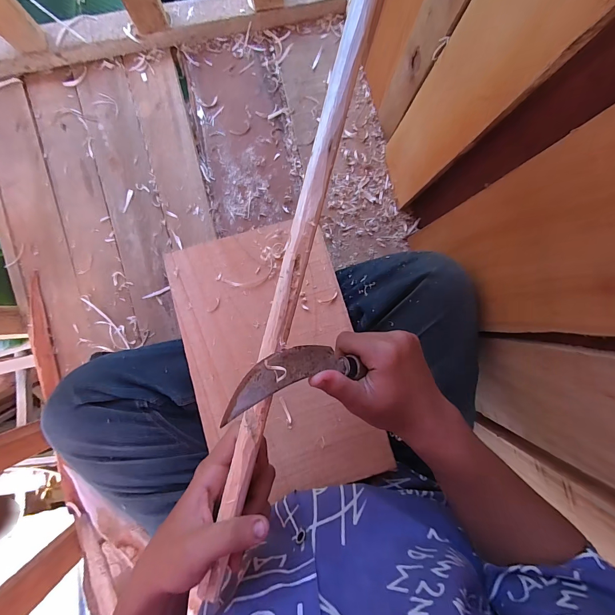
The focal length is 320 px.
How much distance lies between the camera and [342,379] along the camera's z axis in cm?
24.3

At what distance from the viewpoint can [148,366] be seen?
388 millimetres

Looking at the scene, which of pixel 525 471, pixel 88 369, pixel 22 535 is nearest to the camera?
pixel 88 369

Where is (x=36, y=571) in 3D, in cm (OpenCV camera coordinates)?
(-42.0, 40.9, 49.5)

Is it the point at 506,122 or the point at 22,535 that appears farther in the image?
the point at 22,535

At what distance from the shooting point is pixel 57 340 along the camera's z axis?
575mm

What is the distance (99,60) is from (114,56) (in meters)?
0.03

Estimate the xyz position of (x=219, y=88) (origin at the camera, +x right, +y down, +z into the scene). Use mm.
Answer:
(-164, -406, 594)

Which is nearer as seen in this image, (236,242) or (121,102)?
(236,242)

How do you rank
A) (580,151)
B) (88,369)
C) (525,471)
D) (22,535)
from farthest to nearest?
(22,535) → (525,471) → (88,369) → (580,151)

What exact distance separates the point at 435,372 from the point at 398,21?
47.9cm

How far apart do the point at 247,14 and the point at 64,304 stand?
608mm

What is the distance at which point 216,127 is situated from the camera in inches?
23.34

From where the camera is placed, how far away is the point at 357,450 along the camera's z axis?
0.38m

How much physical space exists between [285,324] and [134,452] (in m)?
0.28

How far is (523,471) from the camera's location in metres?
0.42

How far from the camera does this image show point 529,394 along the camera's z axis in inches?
14.88

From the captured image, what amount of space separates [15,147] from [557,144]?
2.633 feet

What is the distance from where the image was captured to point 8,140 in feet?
1.87

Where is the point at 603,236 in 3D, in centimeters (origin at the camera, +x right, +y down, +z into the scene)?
(22.7, -5.4, 24.5)

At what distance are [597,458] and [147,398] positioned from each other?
467 mm

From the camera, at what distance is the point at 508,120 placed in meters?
0.32

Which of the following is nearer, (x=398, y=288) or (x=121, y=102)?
(x=398, y=288)
